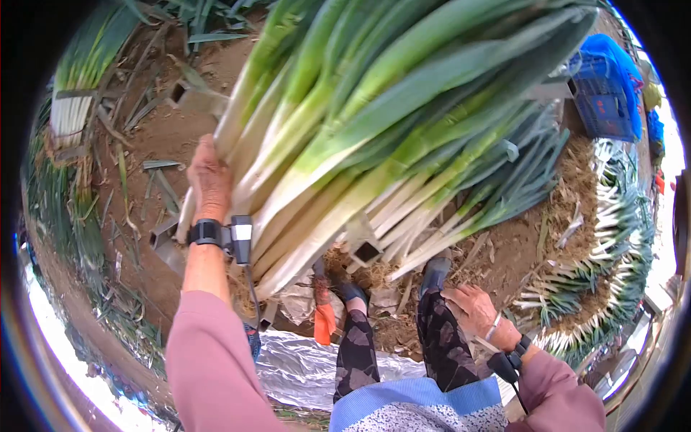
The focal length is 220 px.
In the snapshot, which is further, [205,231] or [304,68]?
[205,231]

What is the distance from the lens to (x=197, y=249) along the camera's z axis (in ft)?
0.72

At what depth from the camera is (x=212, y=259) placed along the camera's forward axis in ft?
0.73

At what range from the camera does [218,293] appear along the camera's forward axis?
21.0cm

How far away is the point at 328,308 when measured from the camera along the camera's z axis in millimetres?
666

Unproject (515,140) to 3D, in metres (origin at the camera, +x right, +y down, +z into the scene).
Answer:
(0.423, -0.221, 0.428)

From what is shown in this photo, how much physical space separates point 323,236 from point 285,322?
2.410 ft

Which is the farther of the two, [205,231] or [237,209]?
[237,209]

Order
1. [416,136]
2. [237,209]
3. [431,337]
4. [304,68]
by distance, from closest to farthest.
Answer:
[304,68], [416,136], [237,209], [431,337]

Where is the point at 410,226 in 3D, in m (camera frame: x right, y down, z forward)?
(0.150, 0.003, 0.564)

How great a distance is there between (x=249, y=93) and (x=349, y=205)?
0.22 meters

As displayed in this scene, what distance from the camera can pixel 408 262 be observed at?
67.9 cm

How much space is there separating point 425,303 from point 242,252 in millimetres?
610

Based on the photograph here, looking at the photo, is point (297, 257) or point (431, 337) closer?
point (297, 257)

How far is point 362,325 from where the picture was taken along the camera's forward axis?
24.19 inches

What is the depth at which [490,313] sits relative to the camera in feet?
1.03

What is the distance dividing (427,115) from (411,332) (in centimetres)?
94.4

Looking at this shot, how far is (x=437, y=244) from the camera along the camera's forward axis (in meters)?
0.70

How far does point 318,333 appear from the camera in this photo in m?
0.66

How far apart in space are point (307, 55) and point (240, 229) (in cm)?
23.9

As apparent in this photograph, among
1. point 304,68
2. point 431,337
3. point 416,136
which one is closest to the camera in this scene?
point 304,68

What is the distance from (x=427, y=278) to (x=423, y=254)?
0.10 m

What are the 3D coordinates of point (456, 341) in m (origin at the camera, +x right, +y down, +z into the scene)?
(0.266, 0.298, 0.467)
